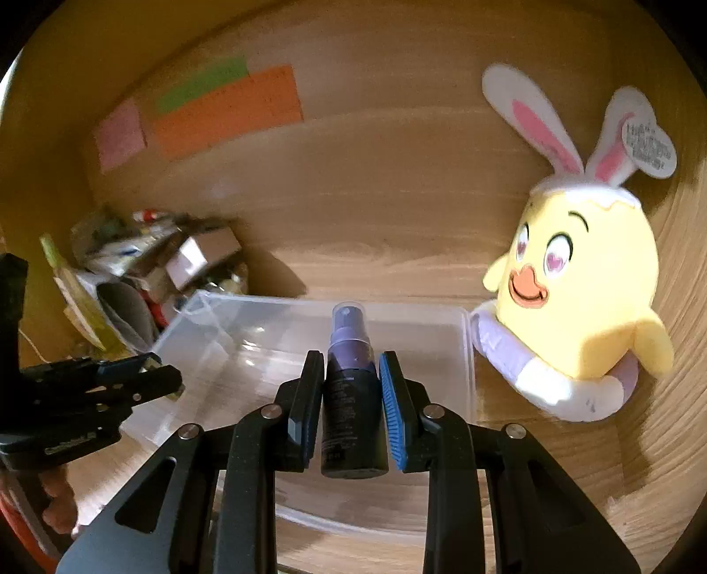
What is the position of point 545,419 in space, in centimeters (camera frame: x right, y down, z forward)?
(17.1, 11.0, 17.3)

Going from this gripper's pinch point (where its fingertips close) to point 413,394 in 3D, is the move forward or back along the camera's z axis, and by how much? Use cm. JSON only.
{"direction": "back", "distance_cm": 4.1}

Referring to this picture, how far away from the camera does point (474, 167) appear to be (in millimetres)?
214

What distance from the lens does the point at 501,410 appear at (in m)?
0.193

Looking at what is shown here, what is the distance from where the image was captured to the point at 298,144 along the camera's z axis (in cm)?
23.9

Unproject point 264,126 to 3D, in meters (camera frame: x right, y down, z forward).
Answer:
(-0.086, -0.170, 0.231)

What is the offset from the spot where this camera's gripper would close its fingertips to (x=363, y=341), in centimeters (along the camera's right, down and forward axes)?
(0.6, -1.5, -1.0)

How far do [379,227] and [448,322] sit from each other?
129mm

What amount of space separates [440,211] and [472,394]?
181 millimetres

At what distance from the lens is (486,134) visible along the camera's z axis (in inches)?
7.51

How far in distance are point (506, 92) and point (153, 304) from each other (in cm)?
44.3

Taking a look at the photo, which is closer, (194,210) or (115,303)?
(115,303)

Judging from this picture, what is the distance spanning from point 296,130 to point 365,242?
141 mm

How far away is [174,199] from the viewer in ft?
1.014

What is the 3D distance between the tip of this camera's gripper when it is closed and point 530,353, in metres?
0.117

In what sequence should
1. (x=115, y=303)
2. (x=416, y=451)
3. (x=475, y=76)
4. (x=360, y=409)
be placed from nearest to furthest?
(x=416, y=451) < (x=360, y=409) < (x=475, y=76) < (x=115, y=303)

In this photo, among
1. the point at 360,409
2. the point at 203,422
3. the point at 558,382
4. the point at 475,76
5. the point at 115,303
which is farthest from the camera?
the point at 115,303

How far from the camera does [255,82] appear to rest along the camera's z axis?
20.0cm

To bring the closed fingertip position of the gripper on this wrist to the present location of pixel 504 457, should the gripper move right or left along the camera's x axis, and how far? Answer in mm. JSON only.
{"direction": "right", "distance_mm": 42}

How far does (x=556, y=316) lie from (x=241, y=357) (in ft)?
0.968

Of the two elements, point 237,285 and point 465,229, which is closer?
point 465,229

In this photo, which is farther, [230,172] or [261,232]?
[261,232]

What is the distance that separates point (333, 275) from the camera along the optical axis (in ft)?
1.091

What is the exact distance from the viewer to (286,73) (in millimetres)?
191

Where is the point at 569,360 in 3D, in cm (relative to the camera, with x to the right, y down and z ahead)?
(13.8, 4.2, 12.5)

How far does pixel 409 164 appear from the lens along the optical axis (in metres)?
0.230

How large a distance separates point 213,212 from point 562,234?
36.5cm
